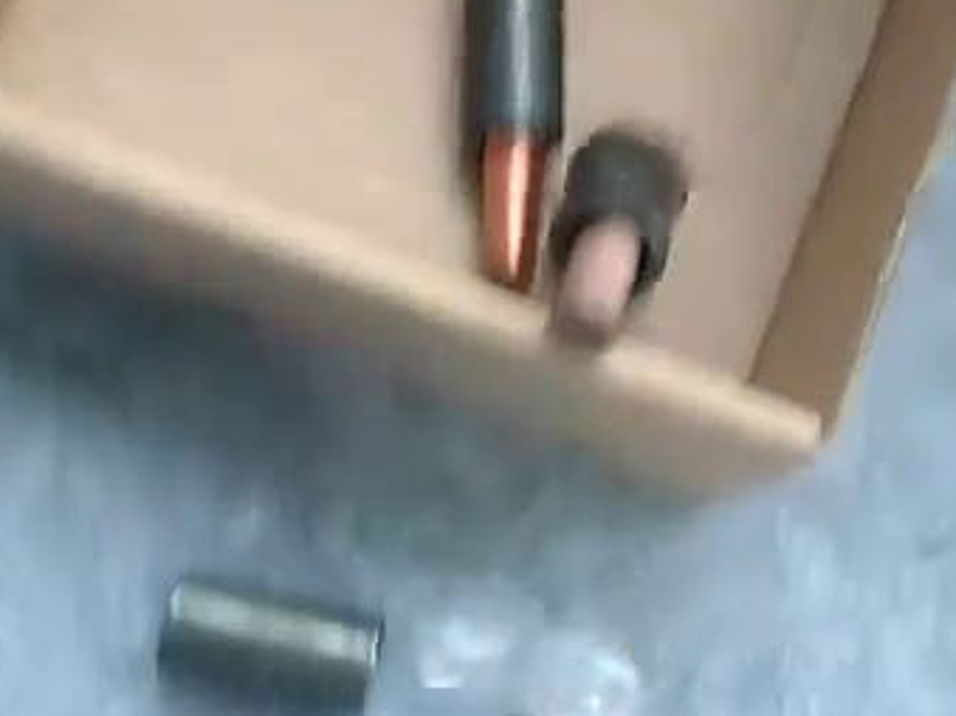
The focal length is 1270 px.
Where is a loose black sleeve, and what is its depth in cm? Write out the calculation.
Position in the image: (274, 644)
Endpoints: (161, 621), (374, 675)
Apparent size = sqrt((374 - 161)**2 + (675 - 621)**2) = 220 px
Actual size ~ 3.5 cm
Depth = focal length * actual size / apparent size = 1270 * 3.5 / 220 = 20.2 cm
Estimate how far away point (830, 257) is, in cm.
20.6
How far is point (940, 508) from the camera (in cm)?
22.1
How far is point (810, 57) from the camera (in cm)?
23.3
